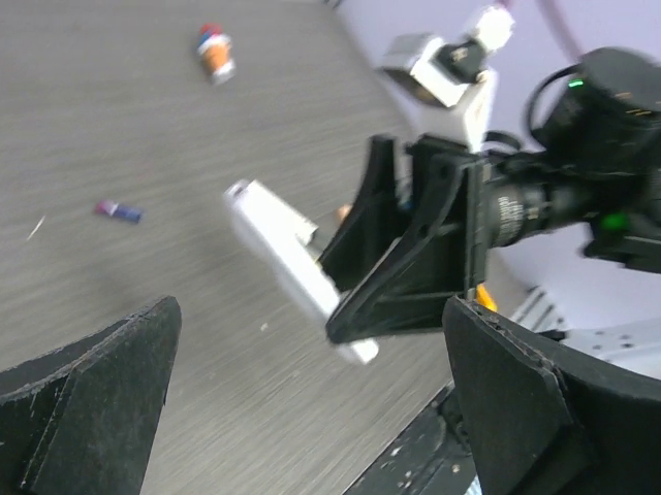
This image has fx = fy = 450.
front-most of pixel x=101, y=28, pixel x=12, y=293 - Pixel x=12, y=293.
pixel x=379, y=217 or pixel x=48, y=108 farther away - Pixel x=48, y=108.
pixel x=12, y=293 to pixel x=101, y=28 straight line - 36.4 cm.
